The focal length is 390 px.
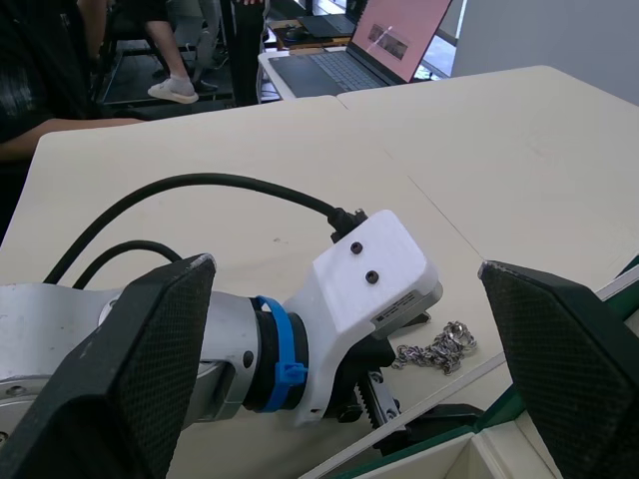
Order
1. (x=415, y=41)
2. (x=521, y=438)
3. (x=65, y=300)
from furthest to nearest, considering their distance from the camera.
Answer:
(x=415, y=41) → (x=521, y=438) → (x=65, y=300)

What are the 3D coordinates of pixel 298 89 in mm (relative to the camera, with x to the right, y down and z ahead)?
(-55, -368, 949)

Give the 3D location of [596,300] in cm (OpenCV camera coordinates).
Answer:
(5.1, 1.1, 7.2)

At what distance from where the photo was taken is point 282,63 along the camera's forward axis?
1.069 m

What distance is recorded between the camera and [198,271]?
0.297 feet

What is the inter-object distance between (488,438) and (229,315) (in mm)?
127

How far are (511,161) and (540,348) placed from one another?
0.436m

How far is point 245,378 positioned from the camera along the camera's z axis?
6.51 inches

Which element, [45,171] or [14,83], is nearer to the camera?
[45,171]

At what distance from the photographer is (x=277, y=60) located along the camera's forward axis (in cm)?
108.1

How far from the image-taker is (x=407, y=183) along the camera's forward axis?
42.2cm

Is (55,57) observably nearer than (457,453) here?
No

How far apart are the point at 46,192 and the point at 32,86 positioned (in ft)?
1.684

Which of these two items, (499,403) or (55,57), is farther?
(55,57)

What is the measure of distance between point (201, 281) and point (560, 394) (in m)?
0.078

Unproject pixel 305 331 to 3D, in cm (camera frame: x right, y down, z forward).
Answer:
(-0.7, 4.4, 18.6)

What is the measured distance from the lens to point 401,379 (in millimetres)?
253

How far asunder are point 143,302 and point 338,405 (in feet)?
0.510

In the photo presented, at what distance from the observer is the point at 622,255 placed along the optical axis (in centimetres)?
33.9

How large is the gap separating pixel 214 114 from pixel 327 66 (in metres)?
0.601

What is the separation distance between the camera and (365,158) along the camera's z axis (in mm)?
459

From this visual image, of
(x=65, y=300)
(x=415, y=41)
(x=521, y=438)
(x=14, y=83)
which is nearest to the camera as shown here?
(x=65, y=300)

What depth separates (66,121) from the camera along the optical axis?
79.5 centimetres
